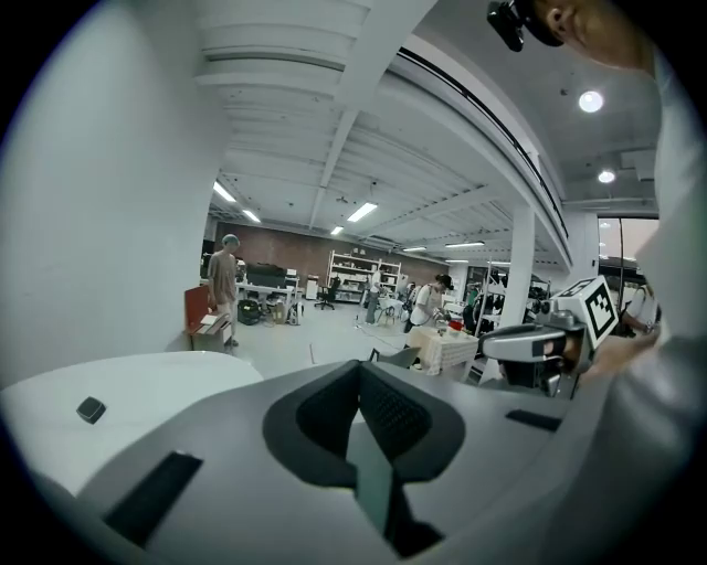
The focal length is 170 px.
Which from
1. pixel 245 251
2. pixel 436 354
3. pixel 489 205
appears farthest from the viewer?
pixel 245 251

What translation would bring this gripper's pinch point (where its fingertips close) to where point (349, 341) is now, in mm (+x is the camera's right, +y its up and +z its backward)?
(-127, -1194, -3125)

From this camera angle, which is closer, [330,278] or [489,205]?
[489,205]

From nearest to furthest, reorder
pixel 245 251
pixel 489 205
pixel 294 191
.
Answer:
1. pixel 489 205
2. pixel 294 191
3. pixel 245 251

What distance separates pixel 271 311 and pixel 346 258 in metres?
2.683

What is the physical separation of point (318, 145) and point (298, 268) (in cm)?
391.9

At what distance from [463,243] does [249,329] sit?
5431 mm

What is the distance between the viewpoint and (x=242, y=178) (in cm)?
267.4

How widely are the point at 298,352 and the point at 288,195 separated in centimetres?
336.6

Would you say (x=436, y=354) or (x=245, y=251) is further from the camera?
(x=245, y=251)

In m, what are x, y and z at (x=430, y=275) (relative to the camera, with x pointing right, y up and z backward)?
(2.437, 0.152, -5.151)

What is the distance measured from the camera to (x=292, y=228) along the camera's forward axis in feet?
16.555

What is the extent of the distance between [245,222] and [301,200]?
267.1cm

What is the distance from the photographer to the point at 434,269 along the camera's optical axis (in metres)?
5.149

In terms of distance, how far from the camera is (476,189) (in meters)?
1.992

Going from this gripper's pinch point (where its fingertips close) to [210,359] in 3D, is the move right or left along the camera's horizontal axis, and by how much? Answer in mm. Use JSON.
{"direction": "left", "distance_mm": 564}

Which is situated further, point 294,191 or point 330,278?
point 330,278

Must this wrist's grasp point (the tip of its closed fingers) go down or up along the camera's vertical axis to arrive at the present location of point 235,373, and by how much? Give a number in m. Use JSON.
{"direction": "down", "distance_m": 0.274}

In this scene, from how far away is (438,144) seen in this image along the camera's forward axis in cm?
142.8

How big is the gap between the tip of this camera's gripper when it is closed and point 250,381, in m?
0.563

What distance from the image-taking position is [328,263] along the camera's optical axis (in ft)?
17.137

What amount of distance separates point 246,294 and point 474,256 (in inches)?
255.05

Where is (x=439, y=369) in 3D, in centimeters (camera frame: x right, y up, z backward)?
(97.9, -104.9, -169.4)

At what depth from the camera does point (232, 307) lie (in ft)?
7.004

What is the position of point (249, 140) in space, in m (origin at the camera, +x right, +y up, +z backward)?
(-1.387, 1.822, -1.561)

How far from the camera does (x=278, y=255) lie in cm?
507.4

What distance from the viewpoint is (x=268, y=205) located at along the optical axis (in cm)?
421.4
